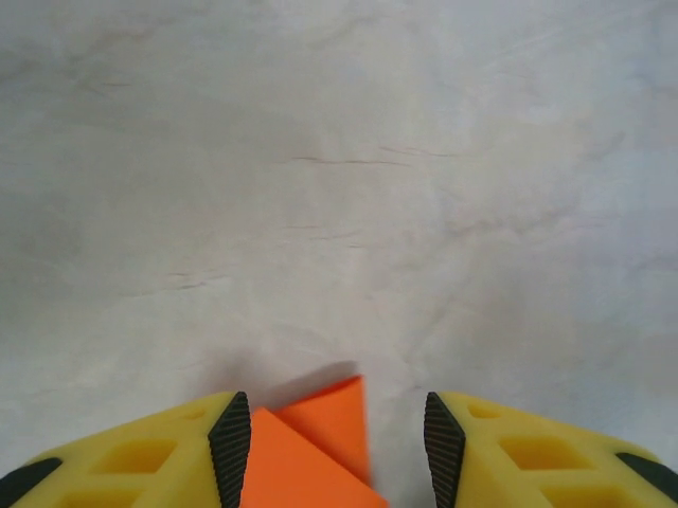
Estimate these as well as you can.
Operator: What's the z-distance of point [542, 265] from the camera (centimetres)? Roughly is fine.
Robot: 28 cm.
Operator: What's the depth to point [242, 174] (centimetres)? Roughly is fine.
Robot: 15 cm.
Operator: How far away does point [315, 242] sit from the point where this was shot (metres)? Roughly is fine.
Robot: 0.17 m.
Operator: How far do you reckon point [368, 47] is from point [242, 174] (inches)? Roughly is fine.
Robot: 3 in.
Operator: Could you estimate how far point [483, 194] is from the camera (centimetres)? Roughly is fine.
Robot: 24 cm.
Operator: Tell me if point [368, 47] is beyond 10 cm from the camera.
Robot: Yep.
